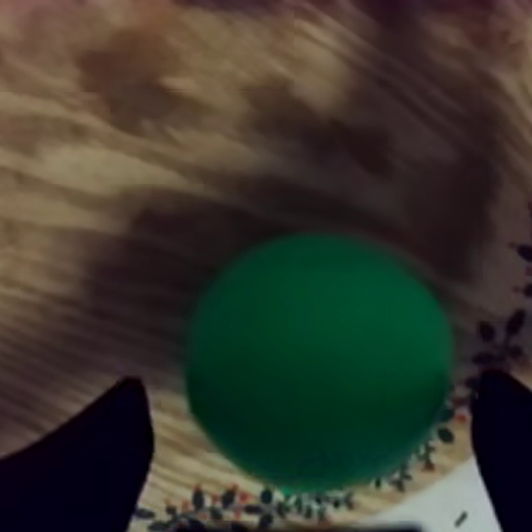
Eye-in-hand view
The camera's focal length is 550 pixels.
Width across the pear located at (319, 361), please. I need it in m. 0.060 meters
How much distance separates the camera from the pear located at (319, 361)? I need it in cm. Estimated at 11.0 centimeters.
